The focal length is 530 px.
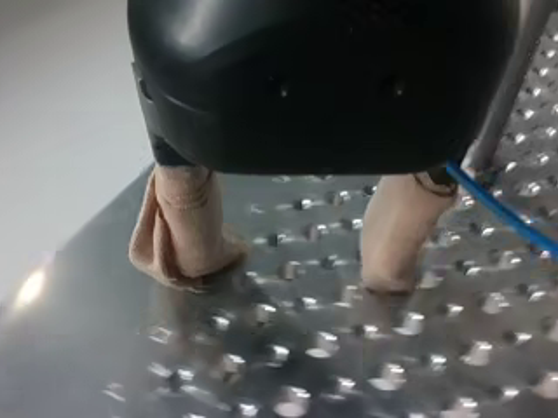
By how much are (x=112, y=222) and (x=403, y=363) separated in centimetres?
11.0

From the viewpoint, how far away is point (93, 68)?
0.260 meters

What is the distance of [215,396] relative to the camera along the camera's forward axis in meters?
0.144

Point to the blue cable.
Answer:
(539, 241)

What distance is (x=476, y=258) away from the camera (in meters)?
0.182

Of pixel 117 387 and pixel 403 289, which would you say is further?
pixel 403 289

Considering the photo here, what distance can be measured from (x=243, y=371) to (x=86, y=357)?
0.046m

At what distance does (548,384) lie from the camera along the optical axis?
0.492ft

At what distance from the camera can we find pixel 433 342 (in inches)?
6.23

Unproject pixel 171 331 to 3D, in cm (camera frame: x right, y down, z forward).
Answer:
(-3.2, 3.7, 15.8)

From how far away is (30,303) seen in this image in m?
0.163

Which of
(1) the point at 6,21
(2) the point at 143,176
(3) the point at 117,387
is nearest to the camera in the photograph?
(3) the point at 117,387

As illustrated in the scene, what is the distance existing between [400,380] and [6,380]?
0.363 ft

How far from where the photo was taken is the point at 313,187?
204mm

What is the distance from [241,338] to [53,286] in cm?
6.4

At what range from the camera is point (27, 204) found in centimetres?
19.4

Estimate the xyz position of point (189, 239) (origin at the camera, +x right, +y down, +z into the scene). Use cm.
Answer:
(-2.4, 0.8, 14.2)

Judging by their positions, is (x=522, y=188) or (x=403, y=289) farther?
(x=522, y=188)
